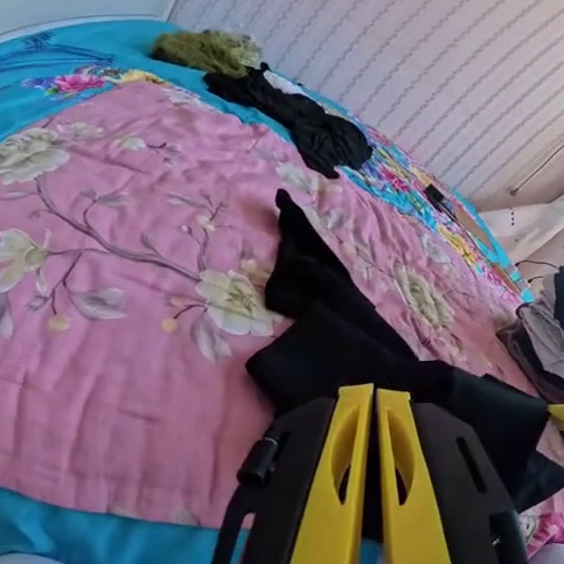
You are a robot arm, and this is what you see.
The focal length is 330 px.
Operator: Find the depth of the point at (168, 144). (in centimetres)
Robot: 58.9 cm
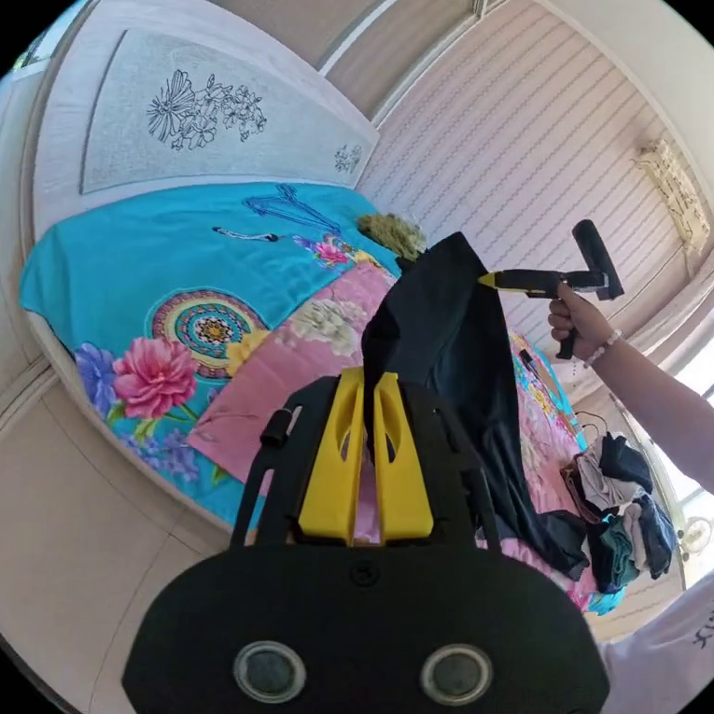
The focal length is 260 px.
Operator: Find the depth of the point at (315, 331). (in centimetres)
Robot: 55.3 cm
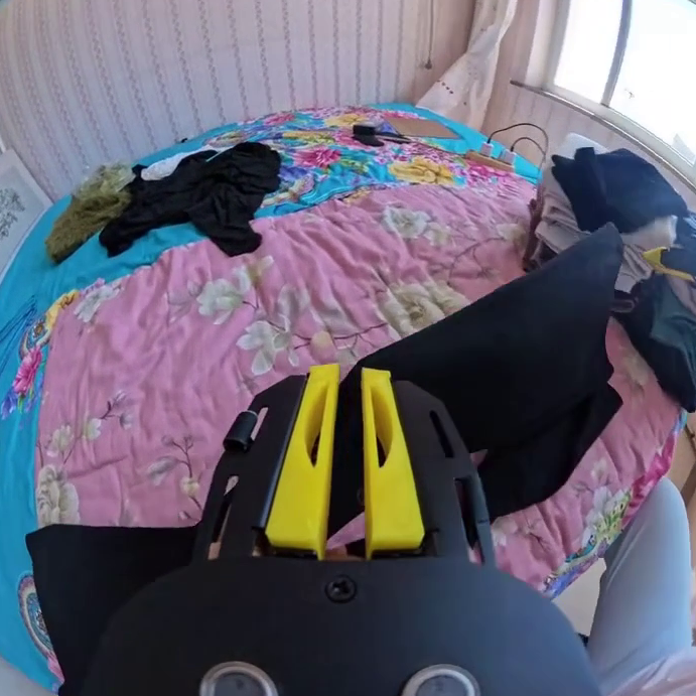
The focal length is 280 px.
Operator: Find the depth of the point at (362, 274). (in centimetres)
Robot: 54.3 cm
